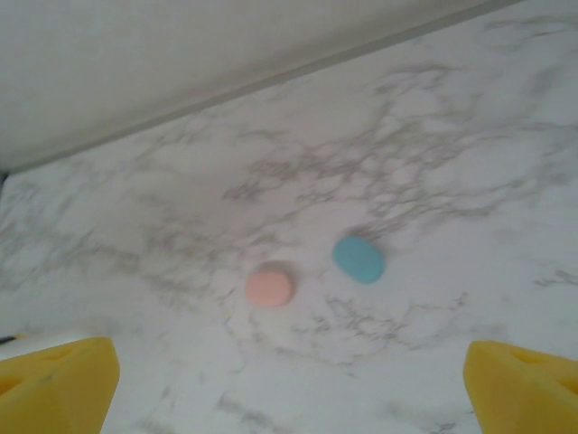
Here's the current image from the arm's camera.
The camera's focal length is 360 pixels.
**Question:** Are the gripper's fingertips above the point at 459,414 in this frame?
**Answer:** yes

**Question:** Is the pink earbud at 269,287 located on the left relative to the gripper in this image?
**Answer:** yes

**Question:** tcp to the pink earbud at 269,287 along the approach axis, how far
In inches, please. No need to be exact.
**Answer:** 11 inches

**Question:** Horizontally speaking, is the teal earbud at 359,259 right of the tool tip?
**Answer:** yes

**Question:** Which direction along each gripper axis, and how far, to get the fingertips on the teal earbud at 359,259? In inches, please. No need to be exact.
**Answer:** right 3 inches, down 5 inches, forward 10 inches

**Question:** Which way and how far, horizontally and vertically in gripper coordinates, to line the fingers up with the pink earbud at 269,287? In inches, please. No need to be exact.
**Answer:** left 1 inch, down 7 inches

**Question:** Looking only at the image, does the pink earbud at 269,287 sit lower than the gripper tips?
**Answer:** no

